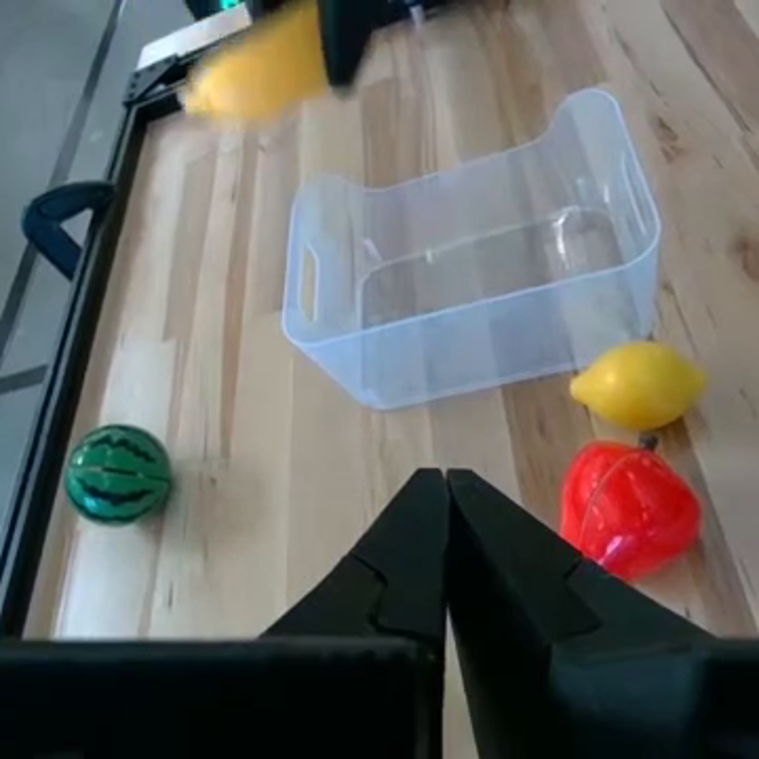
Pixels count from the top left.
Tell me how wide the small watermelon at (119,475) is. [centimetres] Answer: 5.9 centimetres, roughly.
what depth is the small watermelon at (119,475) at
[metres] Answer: Estimated at 0.401 metres.
